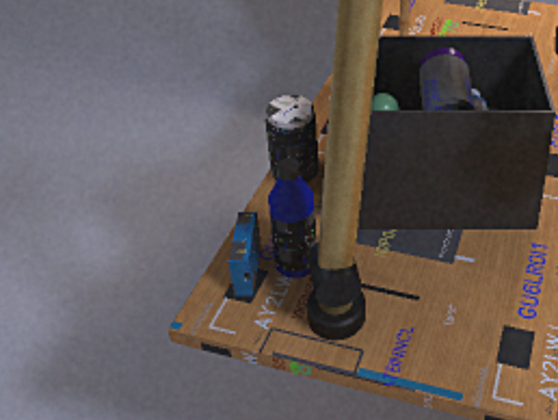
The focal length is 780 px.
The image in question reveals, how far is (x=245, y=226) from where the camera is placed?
1.12 metres

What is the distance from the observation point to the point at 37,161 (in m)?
2.48

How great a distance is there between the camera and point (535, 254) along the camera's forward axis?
112.1cm

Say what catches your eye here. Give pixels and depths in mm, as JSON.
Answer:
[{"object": "box", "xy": [245, 254], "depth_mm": 1083}, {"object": "bottle", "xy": [293, 219], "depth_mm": 1057}, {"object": "jar", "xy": [446, 81], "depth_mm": 1069}]

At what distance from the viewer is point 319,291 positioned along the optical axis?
3.238 feet

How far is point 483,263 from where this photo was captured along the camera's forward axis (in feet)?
3.67

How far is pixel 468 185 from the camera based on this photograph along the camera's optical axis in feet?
3.64

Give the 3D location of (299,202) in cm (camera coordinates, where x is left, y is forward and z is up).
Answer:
(-2.8, 104.7, 1.0)

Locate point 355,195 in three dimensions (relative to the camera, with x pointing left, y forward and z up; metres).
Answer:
(-0.088, 0.906, 0.016)

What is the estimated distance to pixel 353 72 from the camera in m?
0.79

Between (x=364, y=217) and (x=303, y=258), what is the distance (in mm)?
122

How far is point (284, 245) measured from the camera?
1.09 metres
